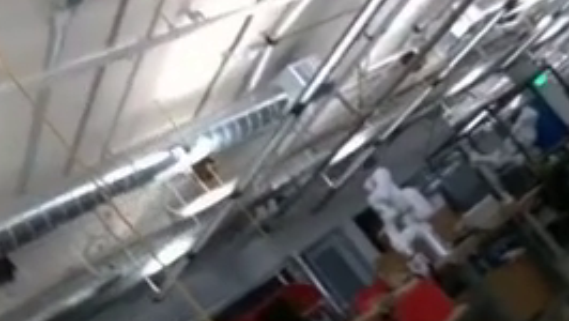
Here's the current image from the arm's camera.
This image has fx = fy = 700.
(1) The spot at pixel 268,178 — depth, in metres? Answer in JSON.
Solution: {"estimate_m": 5.47}
(2) the depth at the ceiling at 65,112, in metres? Answer in JSON.
Solution: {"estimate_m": 4.03}
(3) How far does the camera sit from the spot at pixel 18,223, in metres? Answer in JSON.
Solution: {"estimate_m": 4.22}
